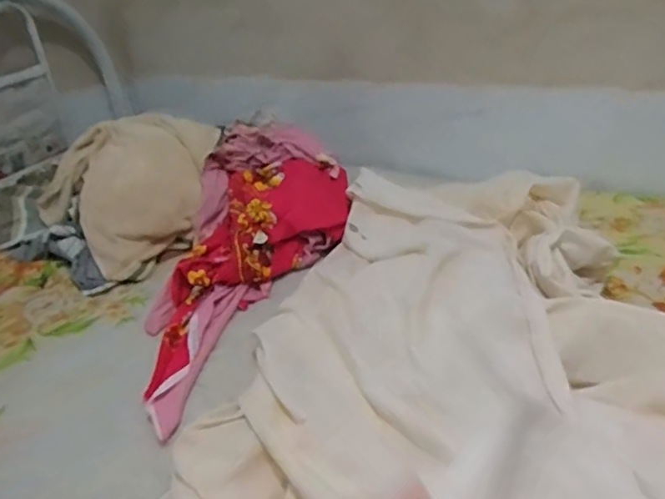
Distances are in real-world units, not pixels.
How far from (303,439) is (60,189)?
98.5 centimetres

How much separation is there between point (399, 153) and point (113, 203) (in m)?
0.782

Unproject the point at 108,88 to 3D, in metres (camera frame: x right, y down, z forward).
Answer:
(-0.705, -0.505, 1.820)

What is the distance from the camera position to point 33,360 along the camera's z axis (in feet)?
3.233

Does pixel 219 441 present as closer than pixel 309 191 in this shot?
Yes

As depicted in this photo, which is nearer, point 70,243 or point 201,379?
point 201,379

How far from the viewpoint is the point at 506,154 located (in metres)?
1.626

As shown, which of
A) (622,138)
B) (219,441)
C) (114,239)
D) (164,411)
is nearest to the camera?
(219,441)

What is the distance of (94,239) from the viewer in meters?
1.174

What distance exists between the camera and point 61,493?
763 mm

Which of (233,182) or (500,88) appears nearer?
(233,182)

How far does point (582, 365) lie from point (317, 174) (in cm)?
68.9

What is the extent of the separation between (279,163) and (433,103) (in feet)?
1.693

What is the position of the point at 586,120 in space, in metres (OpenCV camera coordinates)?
(0.678, -0.343, 1.543)

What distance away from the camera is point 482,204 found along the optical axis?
4.040 feet

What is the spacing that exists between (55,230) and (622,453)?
1.178m

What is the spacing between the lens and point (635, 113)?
4.911ft

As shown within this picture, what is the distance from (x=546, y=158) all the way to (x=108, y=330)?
1.214m

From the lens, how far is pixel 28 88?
150.2cm

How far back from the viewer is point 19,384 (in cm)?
92.8

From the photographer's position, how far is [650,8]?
1.365 meters

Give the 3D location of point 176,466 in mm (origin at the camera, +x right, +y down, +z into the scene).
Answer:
(-196, 273, 729)

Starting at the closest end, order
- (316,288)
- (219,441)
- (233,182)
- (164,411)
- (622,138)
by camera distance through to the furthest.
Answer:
(219,441) < (164,411) < (316,288) < (233,182) < (622,138)
